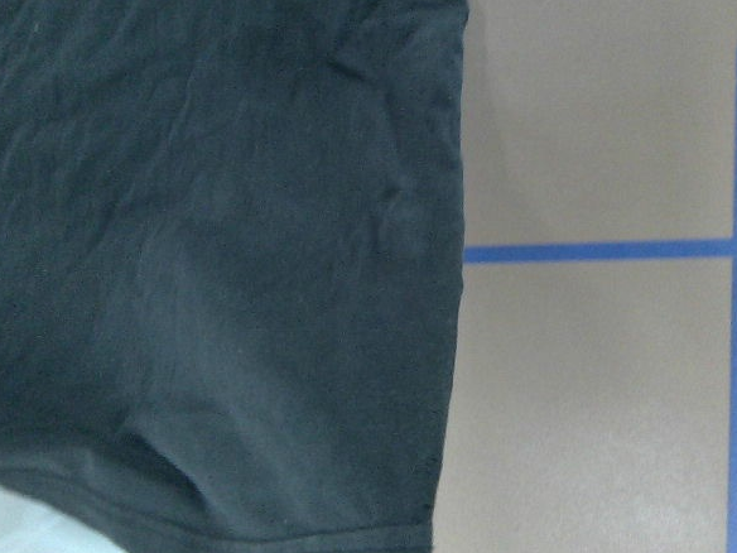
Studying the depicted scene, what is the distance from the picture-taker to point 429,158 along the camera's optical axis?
1.034 feet

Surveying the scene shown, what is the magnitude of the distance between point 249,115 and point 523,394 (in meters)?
0.223

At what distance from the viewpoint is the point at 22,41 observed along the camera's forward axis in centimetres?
36.0

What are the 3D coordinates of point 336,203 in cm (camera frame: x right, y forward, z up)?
(-1.7, 31.7, 3.9)

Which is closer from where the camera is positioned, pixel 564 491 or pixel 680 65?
pixel 680 65

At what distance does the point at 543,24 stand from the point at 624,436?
231 millimetres

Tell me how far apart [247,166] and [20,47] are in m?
0.168

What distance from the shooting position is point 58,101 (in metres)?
0.355

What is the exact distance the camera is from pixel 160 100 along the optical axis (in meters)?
0.346

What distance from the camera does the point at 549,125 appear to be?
319 mm

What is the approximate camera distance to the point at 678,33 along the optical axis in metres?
0.303

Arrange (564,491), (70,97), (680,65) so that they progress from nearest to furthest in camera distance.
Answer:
(680,65) < (564,491) < (70,97)

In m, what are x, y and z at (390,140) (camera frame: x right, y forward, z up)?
(0.012, 0.318, 0.074)

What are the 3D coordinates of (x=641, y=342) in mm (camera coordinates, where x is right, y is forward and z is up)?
(149, 316, -36)

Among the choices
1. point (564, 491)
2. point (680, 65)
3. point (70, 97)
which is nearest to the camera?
point (680, 65)

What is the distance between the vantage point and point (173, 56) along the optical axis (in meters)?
0.347

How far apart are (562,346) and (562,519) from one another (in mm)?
100

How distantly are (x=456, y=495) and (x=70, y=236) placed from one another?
0.890 ft

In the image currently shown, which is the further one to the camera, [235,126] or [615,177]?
[235,126]

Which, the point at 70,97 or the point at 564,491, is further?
the point at 70,97

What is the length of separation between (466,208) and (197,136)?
159 millimetres

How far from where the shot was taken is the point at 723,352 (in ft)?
1.007

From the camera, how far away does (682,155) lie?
306 millimetres
